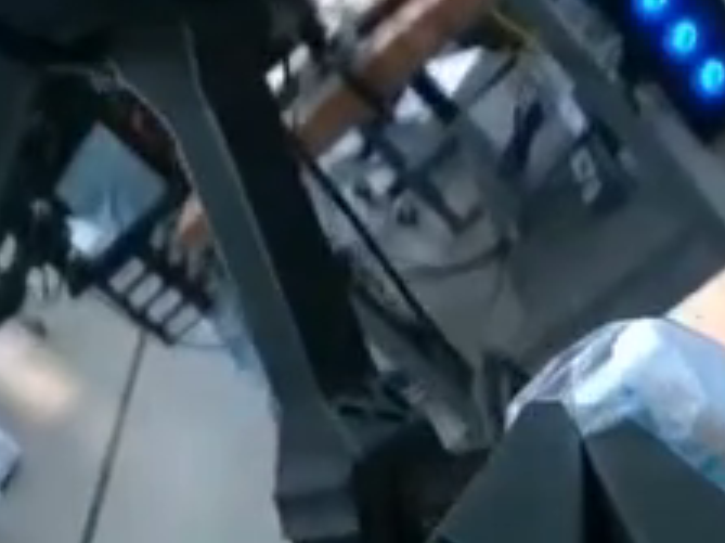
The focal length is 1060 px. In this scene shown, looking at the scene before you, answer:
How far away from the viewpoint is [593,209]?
2137 mm

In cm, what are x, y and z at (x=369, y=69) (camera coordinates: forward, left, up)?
(166.3, -1.5, 31.6)

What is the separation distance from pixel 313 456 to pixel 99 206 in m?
1.591

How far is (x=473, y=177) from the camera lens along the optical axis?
2.757 m

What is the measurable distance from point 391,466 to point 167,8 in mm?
220

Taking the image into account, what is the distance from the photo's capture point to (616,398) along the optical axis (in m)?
0.105

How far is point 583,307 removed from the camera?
191.0 centimetres

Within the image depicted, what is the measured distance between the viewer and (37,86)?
0.423 meters

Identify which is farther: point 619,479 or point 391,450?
point 391,450

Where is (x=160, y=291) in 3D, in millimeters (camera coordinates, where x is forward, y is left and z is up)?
(2012, 367, -36)

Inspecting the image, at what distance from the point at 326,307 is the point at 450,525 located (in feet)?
1.364

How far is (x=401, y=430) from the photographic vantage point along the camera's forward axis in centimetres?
47.8

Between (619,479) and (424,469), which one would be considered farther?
(424,469)

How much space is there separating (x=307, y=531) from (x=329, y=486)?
28mm

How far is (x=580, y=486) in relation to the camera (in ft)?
0.272

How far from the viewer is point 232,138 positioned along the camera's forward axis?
1.546ft

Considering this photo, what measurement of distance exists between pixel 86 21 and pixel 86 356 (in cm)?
485.7

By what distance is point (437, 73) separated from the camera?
350.5cm

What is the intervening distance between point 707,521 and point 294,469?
421 mm

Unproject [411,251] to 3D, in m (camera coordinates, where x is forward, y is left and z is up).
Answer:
(2.745, -0.134, 0.051)
